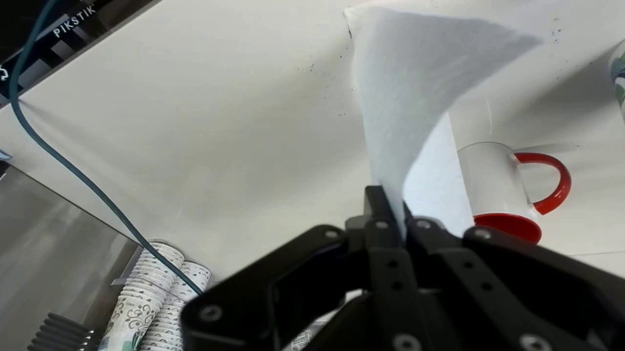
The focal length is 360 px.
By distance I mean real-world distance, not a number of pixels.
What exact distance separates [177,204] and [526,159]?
56.2 centimetres

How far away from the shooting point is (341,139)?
0.458 meters

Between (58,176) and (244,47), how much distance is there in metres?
0.497

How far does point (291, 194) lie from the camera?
575 mm

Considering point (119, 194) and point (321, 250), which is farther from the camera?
point (119, 194)

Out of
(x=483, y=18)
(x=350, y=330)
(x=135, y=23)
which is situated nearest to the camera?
(x=350, y=330)

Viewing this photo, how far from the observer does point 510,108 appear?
0.380 meters

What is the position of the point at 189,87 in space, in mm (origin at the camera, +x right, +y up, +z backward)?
(-153, 110, -435)

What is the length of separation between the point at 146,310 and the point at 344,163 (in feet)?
1.711

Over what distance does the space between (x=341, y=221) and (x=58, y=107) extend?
0.453m

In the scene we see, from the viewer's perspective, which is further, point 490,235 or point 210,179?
point 210,179

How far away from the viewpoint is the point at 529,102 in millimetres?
371

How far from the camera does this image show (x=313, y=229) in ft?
0.402

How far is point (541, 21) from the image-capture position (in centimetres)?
30.8

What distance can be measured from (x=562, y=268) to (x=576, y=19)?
11.71 inches

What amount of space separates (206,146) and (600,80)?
0.464 m

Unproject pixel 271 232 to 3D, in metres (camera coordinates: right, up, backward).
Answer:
(-0.085, -0.106, -0.687)

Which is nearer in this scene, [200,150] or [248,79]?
[248,79]

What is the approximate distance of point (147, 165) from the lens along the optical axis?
22.85 inches

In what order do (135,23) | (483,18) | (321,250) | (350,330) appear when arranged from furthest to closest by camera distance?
1. (135,23)
2. (483,18)
3. (321,250)
4. (350,330)

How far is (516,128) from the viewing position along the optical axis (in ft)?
1.308

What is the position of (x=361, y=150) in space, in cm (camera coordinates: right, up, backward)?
(6.0, 3.5, -46.9)

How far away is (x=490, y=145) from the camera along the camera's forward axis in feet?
1.369
